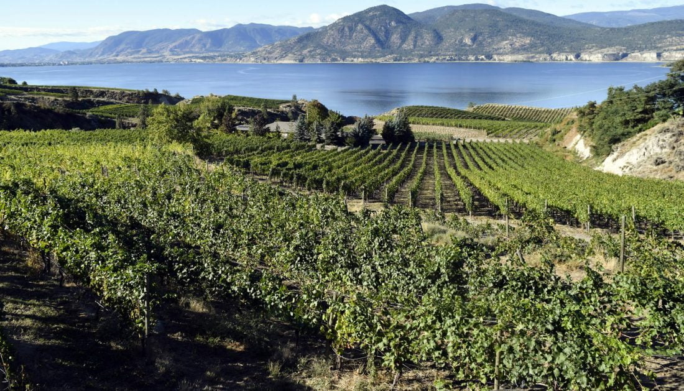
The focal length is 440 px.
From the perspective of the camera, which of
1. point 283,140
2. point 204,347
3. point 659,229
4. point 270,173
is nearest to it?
point 204,347

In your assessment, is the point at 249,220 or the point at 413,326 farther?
the point at 249,220

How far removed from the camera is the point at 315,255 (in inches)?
576

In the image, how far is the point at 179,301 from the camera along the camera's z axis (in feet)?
46.4

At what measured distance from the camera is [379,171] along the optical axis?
149ft

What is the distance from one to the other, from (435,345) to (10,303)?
11.9 m

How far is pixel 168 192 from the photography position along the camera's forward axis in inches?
969

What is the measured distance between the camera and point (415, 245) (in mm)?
16219

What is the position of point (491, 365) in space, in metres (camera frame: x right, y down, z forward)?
(3.09, 3.52, 9.03)

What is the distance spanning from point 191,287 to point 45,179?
673 inches

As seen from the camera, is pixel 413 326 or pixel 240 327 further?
pixel 240 327

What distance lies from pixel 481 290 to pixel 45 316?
40.5 feet

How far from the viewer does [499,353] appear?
8.85 metres

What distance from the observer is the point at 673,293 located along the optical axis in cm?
1027

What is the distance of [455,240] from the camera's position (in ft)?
49.6

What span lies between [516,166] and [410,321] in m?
42.1

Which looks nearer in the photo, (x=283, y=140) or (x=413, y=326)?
(x=413, y=326)

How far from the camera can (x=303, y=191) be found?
38812 mm

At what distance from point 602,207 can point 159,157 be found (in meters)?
34.1

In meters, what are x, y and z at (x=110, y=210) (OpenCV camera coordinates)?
(-10.19, 0.66, 19.27)

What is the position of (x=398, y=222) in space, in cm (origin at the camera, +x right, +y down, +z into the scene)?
(247, 119, 1902)

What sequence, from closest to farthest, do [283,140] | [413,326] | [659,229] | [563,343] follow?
[563,343] < [413,326] < [659,229] < [283,140]

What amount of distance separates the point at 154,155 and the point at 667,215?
37.8m
